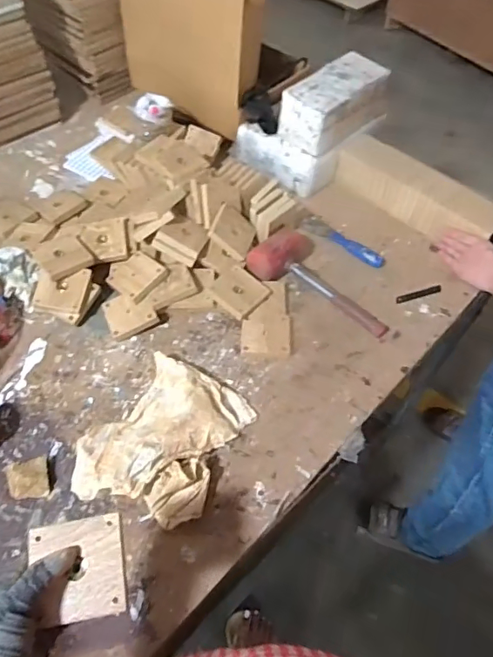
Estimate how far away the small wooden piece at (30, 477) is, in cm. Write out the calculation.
Edges: (5, 476), (48, 476)
Physical span across the line of sight ≈ 6.0 cm
Apparent span = 48 - 5 = 43 px
Focal length ≈ 500 px
Depth = focal length * physical span / apparent span = 500 * 6.0 / 43 = 69.8 cm
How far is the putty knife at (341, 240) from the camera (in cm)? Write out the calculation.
Edges: (303, 219), (384, 264)
Physical span across the line of sight ≈ 18.5 cm
Apparent span = sqrt((384 - 303)^2 + (264 - 219)^2) = 93 px
Depth = focal length * physical span / apparent span = 500 * 18.5 / 93 = 99.5 cm
